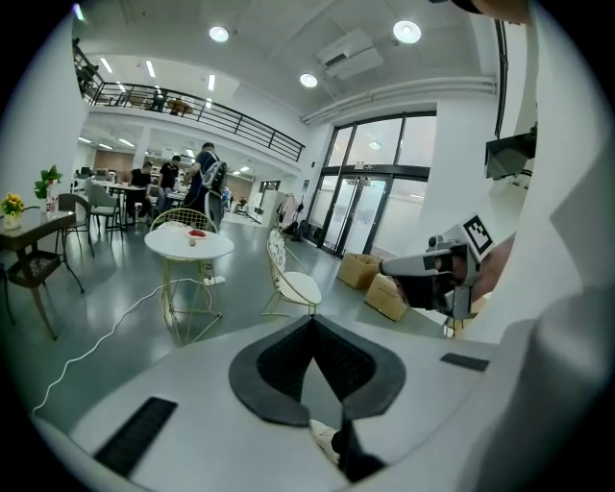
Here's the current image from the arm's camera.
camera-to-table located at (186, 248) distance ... 0.57 m
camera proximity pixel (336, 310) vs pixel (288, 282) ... pixel (288, 282)
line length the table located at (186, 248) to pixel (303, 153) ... 6.24 m
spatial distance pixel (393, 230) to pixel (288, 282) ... 3.15 m
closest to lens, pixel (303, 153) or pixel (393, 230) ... pixel (393, 230)
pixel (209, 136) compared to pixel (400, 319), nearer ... pixel (400, 319)
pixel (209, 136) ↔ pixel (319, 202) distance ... 4.17 m
